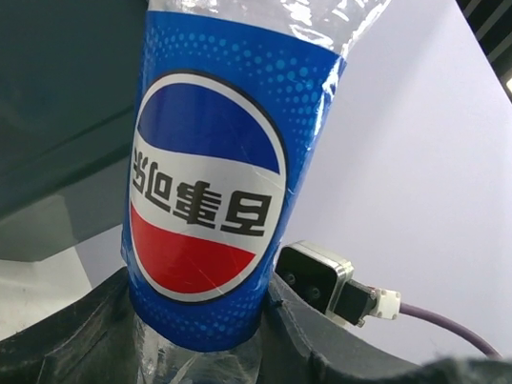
Figure out the distance from the fingertips to the bottle at pixel <244, 52>. (in m)
0.086 m
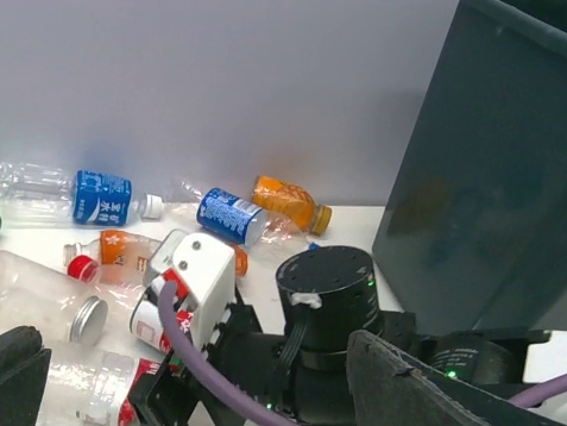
Figure out the distance from the fingertips to the bin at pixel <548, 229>. (in m)
0.399 m
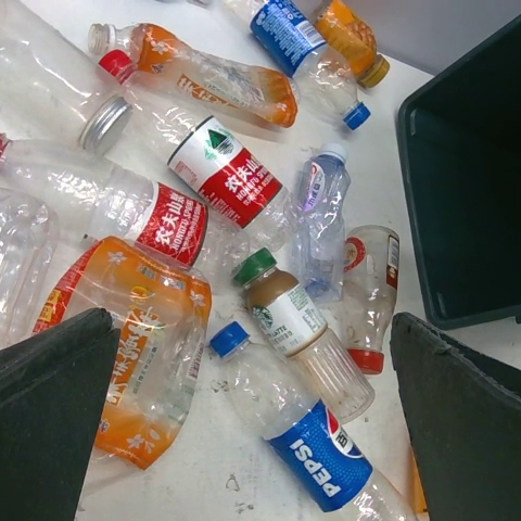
Figure out the distance from the fingertips to the orange bottle at pixel <223, 81>. (in m)
0.361 m
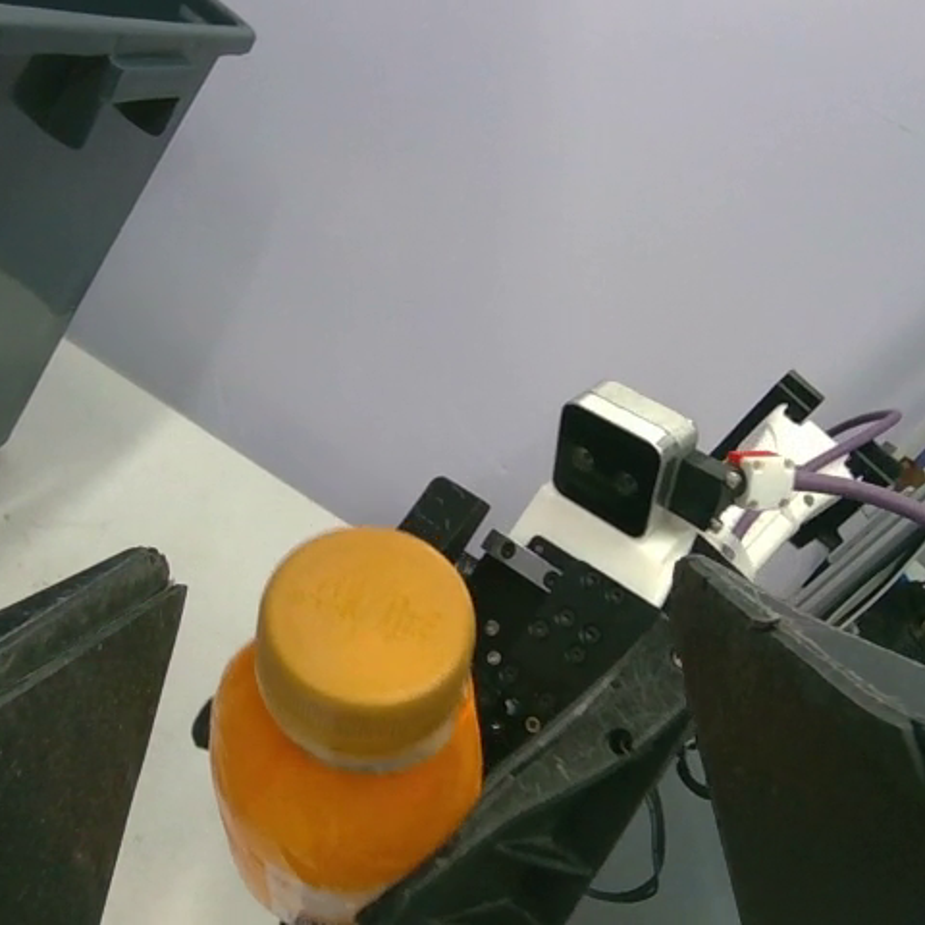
Figure out the distance from the fingertips to the bottle. (in m)
0.029 m
